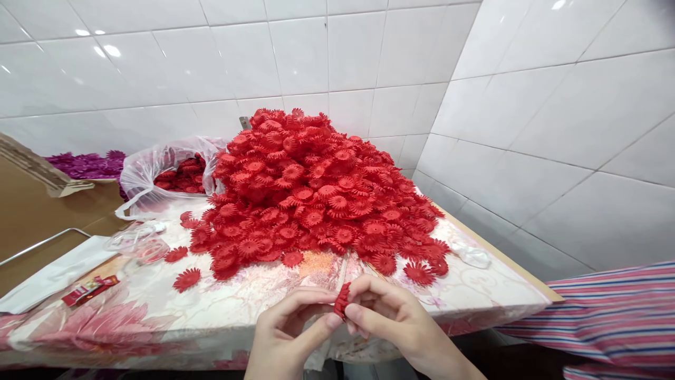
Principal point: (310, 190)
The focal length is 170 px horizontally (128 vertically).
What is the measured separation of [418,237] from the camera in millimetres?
305

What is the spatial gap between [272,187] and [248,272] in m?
0.208

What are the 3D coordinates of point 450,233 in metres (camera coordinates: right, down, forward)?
(0.268, 0.110, 0.321)

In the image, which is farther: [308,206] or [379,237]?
[308,206]

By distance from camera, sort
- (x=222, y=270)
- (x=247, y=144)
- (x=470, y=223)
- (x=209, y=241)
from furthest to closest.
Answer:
(x=470, y=223) > (x=247, y=144) > (x=209, y=241) > (x=222, y=270)

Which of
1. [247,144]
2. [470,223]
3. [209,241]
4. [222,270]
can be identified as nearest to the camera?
[222,270]

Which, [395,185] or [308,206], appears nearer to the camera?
[308,206]

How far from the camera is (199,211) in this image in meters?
0.457

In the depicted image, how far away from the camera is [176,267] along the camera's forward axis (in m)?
0.300

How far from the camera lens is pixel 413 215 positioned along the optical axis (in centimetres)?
34.9

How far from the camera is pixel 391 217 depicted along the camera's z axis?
32.5cm

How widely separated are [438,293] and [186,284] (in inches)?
14.72

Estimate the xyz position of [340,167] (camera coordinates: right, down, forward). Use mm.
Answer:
(62, -67, 361)

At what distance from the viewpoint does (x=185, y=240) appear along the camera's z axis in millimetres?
357

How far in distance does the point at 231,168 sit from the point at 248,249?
23.5 cm

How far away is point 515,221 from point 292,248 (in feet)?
1.841

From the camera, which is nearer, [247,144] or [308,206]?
[308,206]

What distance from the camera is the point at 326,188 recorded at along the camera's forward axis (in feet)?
1.057

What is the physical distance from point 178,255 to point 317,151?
0.390 m

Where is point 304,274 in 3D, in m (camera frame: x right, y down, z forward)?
(-0.011, 0.176, 0.266)

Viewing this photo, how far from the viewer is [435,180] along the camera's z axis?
0.649 m

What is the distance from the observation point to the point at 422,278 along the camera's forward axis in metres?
0.246

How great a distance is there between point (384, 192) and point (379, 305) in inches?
9.91
